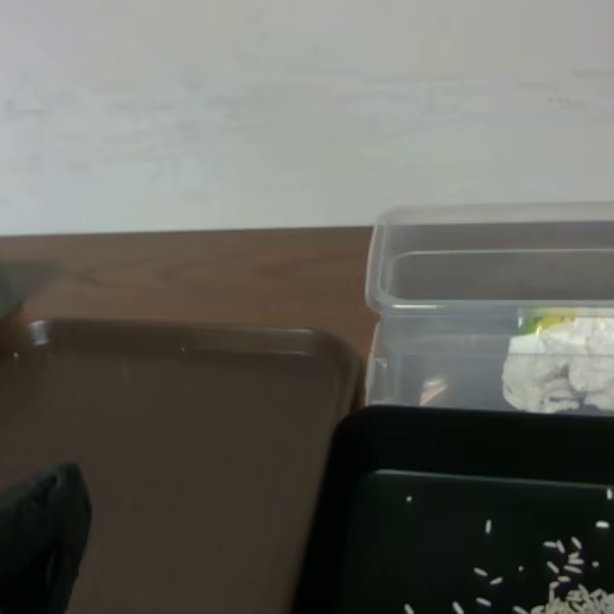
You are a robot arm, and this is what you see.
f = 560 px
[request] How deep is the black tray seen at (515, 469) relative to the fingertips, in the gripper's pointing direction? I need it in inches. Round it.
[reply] 7 in
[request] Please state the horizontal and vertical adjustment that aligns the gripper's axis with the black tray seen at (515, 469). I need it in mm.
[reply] 90 mm right, 136 mm down
